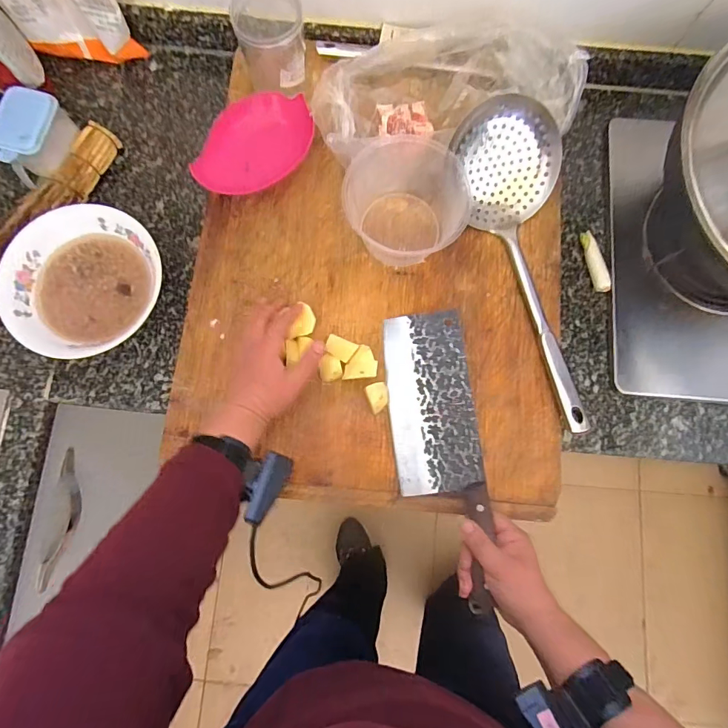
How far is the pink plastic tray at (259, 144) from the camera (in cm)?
52.3
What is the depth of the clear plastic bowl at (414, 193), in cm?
50.4
